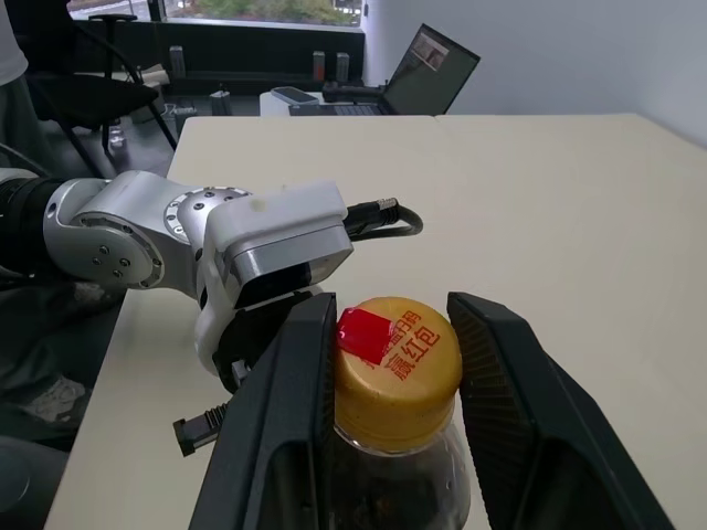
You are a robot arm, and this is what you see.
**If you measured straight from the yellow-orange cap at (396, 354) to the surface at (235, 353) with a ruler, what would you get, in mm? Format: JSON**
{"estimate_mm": 117}

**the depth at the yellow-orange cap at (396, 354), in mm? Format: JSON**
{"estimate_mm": 84}

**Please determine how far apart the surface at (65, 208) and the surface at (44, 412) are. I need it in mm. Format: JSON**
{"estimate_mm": 836}

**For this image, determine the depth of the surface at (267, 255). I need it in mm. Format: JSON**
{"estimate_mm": 137}

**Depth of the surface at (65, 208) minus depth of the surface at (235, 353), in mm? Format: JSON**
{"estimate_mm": 54}

